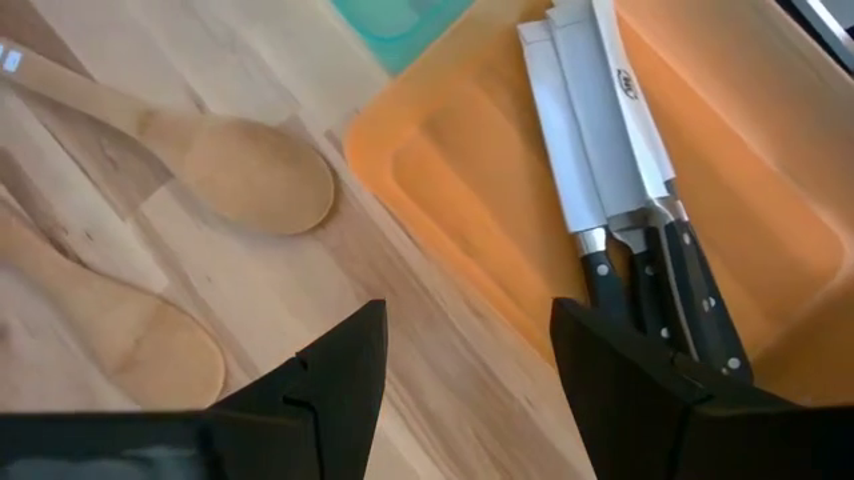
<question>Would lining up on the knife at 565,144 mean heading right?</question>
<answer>yes</answer>
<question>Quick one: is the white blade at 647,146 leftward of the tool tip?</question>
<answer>no</answer>
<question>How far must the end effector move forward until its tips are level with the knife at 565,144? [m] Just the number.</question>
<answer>0.157</answer>
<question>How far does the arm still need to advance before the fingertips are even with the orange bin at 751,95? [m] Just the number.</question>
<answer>0.157</answer>
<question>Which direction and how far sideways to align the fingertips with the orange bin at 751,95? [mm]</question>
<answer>right by 165</answer>
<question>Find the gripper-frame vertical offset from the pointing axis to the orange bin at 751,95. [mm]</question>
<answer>up by 48</answer>
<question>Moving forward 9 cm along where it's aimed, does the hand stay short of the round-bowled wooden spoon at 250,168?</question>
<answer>yes</answer>
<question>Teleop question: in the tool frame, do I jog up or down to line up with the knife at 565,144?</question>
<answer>up</answer>
